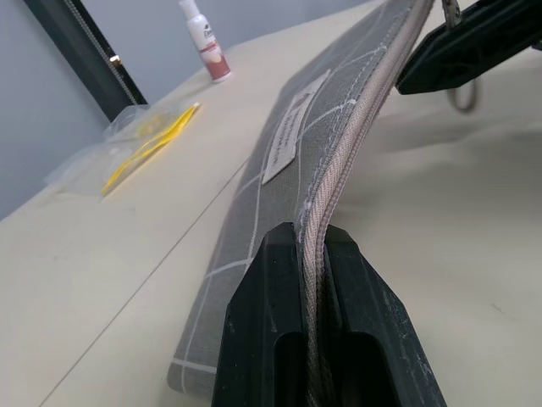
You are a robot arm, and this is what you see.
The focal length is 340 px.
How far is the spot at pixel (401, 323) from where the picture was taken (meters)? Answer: About 0.062 meters.
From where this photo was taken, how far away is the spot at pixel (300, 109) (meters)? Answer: About 0.154 meters.
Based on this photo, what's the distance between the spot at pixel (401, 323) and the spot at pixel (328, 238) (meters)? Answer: About 0.023 meters.
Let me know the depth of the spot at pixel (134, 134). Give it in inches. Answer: About 21.1 inches.
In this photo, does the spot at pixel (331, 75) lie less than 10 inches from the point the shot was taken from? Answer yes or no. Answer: Yes.
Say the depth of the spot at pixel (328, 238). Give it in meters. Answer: About 0.076 meters.
